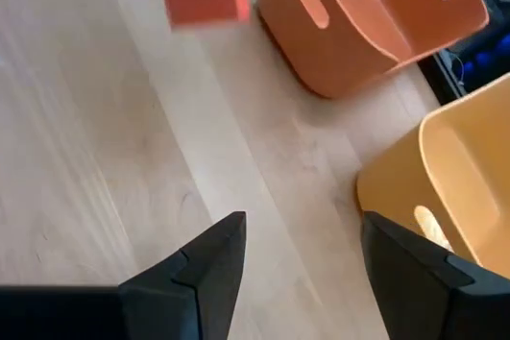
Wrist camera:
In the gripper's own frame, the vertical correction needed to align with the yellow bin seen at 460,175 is 6.1 centimeters down.
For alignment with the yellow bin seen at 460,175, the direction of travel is right.
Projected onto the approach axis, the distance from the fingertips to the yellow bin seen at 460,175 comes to 19.9 centimeters.
